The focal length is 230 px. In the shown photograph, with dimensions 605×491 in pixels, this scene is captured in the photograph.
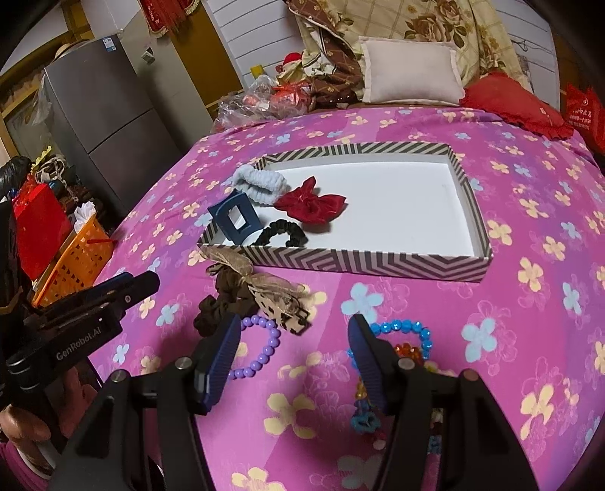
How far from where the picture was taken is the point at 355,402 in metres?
0.147

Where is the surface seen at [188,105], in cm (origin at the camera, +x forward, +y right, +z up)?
(126.9, -73.8, 109.2)

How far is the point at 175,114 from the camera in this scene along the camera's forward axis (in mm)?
1344

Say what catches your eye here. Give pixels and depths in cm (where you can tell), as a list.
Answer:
- purple bead bracelet (257, 347)
- leopard bow (280, 298): 20.0 cm
- blue bead bracelet (404, 328)
- striped box (340, 260): 21.0 cm
- grey scrunchie (257, 185): 32.2 cm
- orange basket (75, 260)

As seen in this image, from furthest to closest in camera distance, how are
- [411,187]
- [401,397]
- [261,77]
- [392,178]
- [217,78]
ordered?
[217,78] → [261,77] → [392,178] → [411,187] → [401,397]

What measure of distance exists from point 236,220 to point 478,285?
33.0 centimetres

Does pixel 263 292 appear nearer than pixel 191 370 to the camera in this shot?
No

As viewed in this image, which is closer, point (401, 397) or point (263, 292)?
point (401, 397)

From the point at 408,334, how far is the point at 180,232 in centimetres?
40.5

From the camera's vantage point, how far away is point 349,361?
171 millimetres

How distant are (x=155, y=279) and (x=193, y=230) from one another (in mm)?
237

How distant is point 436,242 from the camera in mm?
210

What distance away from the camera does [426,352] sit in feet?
0.485

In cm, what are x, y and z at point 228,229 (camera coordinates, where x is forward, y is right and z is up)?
(29.2, -8.2, 3.8)

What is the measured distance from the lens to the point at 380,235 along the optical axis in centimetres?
24.2

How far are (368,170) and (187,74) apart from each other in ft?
5.104

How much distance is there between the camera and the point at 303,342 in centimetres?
19.5

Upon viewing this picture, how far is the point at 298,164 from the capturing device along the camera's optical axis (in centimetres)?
39.3
